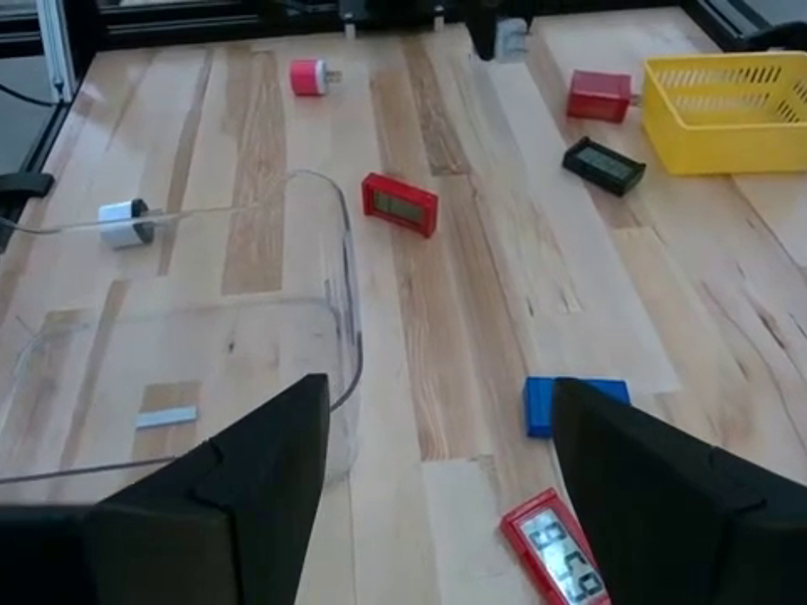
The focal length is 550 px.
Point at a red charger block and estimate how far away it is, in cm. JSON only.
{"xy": [601, 98], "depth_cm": 52.3}
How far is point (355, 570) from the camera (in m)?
0.293
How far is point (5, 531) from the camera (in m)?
0.035
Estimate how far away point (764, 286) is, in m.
0.405
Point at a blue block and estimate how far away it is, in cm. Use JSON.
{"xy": [537, 385], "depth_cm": 34.2}
